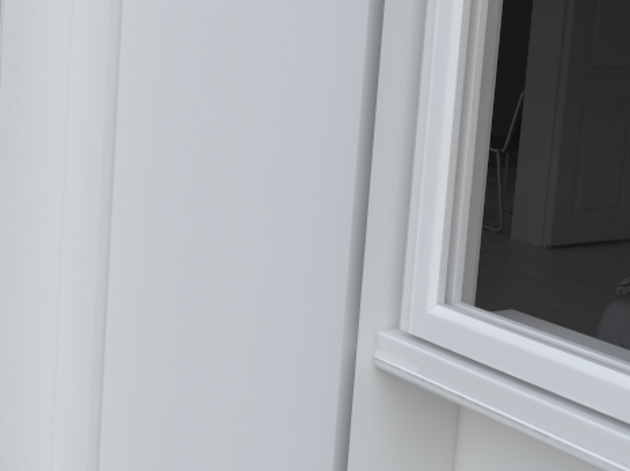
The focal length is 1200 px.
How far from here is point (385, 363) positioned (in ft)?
4.75

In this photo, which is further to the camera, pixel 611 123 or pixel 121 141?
pixel 611 123

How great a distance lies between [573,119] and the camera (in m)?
6.14

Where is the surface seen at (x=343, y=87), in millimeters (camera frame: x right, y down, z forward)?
(41, -213, 1717)

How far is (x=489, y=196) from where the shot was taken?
7.80 meters

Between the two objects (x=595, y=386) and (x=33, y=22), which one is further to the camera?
(x=33, y=22)

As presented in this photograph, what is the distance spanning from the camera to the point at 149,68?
2.17m

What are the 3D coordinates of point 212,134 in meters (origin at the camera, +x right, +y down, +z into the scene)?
(-0.17, -0.17, 2.01)

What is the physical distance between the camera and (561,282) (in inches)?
218

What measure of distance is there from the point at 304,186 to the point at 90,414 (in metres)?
0.84

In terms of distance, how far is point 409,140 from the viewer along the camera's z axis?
1428 millimetres

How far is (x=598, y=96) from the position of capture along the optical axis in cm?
622

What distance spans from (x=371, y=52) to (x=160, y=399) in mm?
1014

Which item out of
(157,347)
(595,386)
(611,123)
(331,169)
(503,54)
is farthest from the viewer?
(503,54)

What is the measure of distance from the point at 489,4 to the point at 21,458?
4.98 ft

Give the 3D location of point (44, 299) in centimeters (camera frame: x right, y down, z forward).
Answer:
(-56, 13, 245)

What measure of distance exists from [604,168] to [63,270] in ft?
14.5

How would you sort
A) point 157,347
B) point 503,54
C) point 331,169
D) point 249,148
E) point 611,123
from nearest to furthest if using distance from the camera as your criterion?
1. point 331,169
2. point 249,148
3. point 157,347
4. point 611,123
5. point 503,54

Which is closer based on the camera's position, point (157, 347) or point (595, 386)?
point (595, 386)

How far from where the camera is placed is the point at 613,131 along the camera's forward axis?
6343mm

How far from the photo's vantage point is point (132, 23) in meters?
2.21

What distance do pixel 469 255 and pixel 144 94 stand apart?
88cm

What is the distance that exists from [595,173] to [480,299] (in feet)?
5.13
